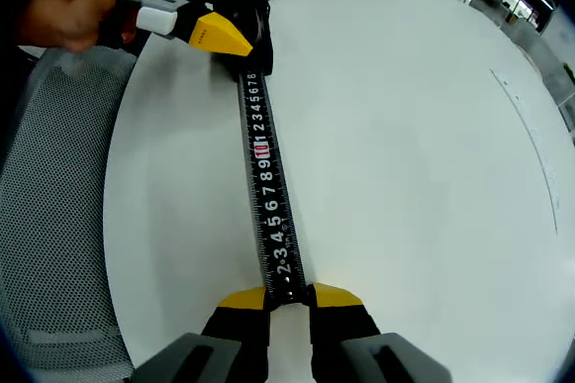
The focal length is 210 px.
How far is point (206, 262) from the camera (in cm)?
13.2
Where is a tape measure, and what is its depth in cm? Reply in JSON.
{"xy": [276, 239], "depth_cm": 11.9}
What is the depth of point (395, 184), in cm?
14.3
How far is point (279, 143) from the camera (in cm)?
15.6
